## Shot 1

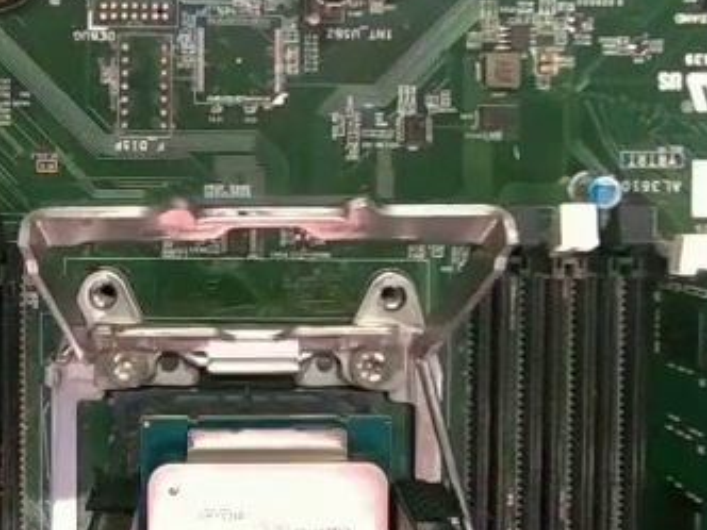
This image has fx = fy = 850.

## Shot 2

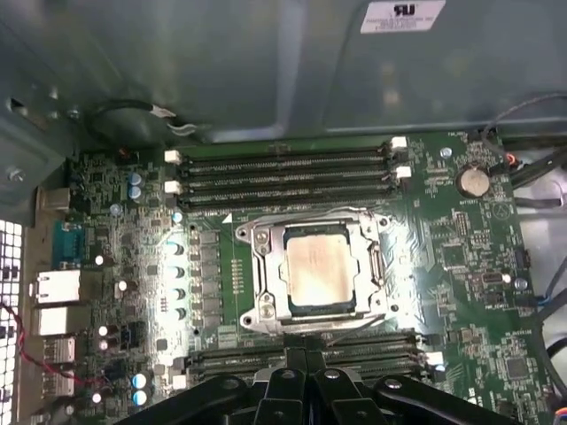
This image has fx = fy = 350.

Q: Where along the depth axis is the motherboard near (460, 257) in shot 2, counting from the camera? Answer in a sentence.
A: The motherboard near (460, 257) in shot 2 sits 236 millimeters from the camera.
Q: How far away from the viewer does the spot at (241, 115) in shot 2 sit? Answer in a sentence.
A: The spot at (241, 115) in shot 2 is at a depth of 217 millimeters.
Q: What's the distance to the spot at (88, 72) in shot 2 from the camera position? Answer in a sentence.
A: The depth of the spot at (88, 72) in shot 2 is 162 millimeters.
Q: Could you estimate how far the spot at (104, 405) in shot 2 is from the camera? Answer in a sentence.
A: Judging by eye, the spot at (104, 405) in shot 2 is 210 millimeters from the camera.
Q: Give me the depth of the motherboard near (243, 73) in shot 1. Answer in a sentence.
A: Seen from the camera, the motherboard near (243, 73) in shot 1 lies at a depth of 163 millimeters.
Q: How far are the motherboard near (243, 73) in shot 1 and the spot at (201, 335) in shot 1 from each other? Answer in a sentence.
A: The actual distance between the motherboard near (243, 73) in shot 1 and the spot at (201, 335) in shot 1 is close to 52 millimeters.
